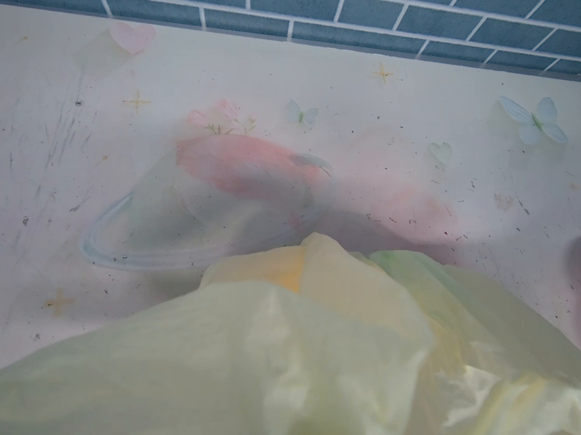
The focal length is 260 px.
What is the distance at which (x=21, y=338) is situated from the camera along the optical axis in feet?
0.722

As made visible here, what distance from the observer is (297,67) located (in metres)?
0.359

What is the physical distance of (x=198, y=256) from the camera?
26.2 centimetres

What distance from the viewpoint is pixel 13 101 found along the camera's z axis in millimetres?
283

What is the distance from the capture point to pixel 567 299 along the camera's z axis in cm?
32.0

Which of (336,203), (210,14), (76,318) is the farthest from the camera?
(210,14)

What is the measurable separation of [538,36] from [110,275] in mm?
677

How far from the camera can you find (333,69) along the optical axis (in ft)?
1.209

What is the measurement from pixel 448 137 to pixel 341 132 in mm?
157

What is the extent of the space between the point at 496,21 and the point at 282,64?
33.5 cm

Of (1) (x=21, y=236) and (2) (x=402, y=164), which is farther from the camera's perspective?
(2) (x=402, y=164)

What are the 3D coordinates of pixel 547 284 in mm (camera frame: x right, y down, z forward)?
(321, 79, 321)

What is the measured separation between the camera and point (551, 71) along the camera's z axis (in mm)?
470

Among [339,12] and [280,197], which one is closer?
[280,197]

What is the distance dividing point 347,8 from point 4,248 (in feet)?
1.510

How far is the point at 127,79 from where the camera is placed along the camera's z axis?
12.35 inches

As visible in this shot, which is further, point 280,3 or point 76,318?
point 280,3

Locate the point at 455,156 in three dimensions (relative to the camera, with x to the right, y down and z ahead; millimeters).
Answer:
(225, -77, 358)

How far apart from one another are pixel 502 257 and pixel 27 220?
0.517 meters

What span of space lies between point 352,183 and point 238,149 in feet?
0.460

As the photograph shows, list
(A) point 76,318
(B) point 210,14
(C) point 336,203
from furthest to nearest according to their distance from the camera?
1. (B) point 210,14
2. (C) point 336,203
3. (A) point 76,318

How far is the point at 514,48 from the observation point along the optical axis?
17.48 inches

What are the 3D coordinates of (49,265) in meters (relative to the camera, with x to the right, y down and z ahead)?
(-0.220, 0.041, 0.240)
